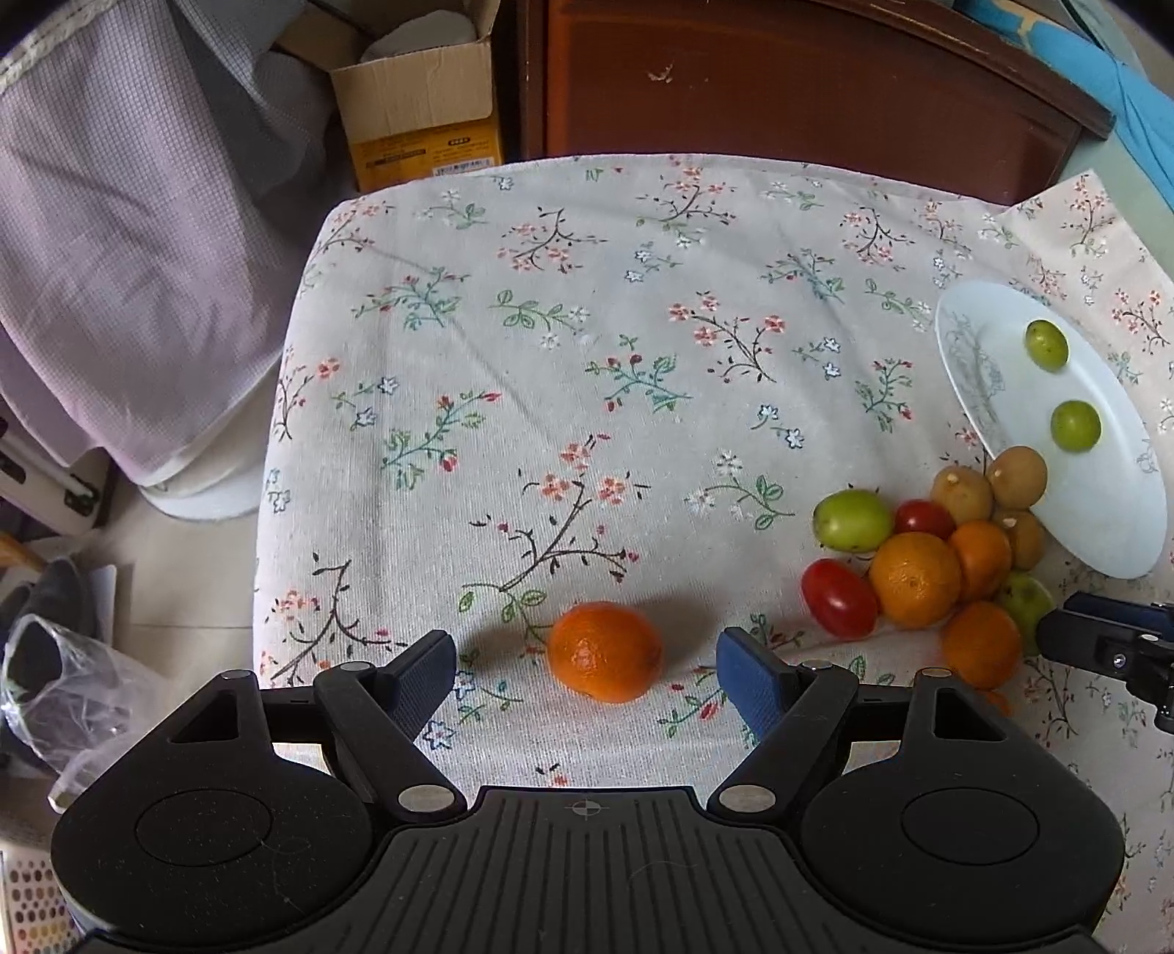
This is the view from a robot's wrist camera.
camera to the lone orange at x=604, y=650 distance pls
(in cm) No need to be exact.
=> Estimated at 15cm.
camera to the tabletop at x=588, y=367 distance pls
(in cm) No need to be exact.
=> Estimated at 23cm.
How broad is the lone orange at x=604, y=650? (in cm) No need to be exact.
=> About 3cm across.
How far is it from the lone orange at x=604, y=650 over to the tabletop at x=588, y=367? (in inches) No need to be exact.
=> Best guess: 5in.
